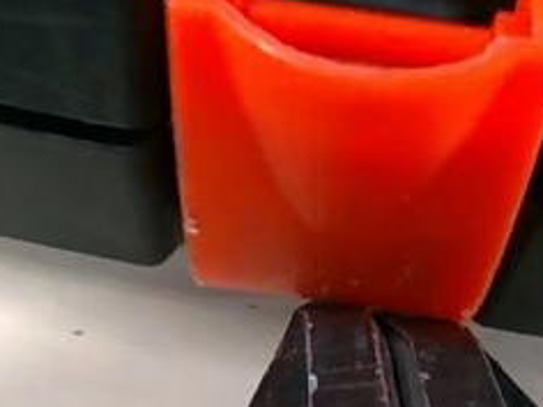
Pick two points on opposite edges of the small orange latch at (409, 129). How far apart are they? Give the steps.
Actual span ≈ 2.8 cm
Edges: (171, 97), (540, 147)
Apparent span = sqrt((540 - 171)^2 + (147 - 97)^2) = 372 px
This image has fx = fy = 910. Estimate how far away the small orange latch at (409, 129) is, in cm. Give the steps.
Distance = focal length * actual span / apparent span = 910 * 2.8 / 372 = 6.8 cm
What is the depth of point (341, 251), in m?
0.077
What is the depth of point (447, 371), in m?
0.078
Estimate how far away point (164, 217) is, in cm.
9.1
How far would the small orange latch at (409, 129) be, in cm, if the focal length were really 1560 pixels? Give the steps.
Distance = focal length * actual span / apparent span = 1560 * 2.8 / 372 = 11.7 cm
